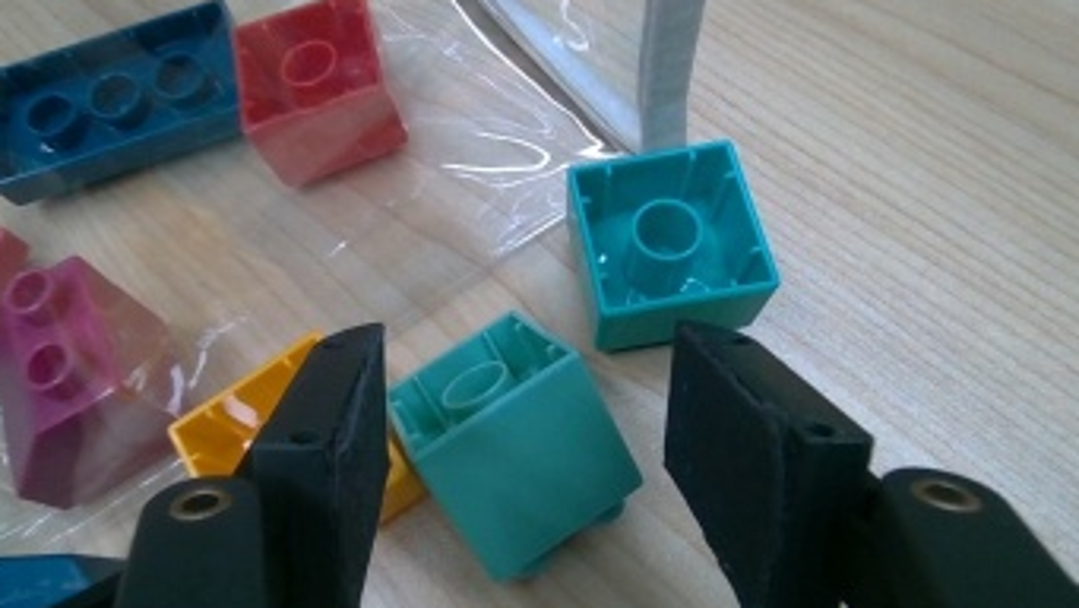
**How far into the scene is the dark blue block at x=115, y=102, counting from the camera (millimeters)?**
166 millimeters

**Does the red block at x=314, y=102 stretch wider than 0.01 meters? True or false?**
True

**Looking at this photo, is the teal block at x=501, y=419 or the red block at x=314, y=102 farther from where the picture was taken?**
The red block

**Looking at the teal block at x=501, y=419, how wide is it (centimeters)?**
3.1 centimeters

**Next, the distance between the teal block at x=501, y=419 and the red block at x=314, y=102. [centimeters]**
8.4 centimeters

